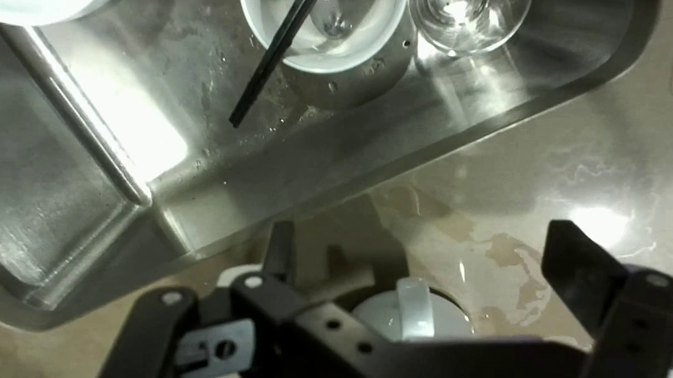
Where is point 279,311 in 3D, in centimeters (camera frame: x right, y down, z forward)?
(-1.2, 2.7, 10.0)

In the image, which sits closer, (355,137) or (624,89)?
(624,89)

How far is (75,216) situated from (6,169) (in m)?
0.059

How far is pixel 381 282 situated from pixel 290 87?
211mm

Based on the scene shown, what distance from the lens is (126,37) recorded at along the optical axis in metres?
0.393

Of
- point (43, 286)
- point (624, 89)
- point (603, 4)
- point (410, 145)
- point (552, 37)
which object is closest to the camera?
point (624, 89)

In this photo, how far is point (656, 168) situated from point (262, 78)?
0.758ft

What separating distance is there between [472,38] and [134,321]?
0.335 m

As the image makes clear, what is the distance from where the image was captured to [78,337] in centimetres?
28.3

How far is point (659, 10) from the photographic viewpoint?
0.190 m

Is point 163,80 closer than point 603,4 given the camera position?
No

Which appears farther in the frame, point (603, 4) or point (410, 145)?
point (410, 145)

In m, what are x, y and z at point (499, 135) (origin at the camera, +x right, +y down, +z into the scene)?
(0.076, -0.025, 0.215)

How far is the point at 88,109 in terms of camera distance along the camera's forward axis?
0.414m

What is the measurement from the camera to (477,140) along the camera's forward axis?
0.218 meters

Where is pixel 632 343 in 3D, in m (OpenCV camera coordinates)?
(0.053, 0.028, 0.082)

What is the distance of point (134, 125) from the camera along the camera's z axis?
1.380ft

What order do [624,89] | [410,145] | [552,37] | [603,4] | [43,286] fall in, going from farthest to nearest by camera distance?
1. [410,145]
2. [43,286]
3. [552,37]
4. [603,4]
5. [624,89]

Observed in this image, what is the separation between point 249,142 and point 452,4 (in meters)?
0.206

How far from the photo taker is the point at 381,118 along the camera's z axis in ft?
1.269

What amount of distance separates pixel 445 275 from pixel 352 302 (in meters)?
0.053

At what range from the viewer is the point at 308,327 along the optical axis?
89 mm

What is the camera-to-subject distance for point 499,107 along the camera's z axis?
375 millimetres
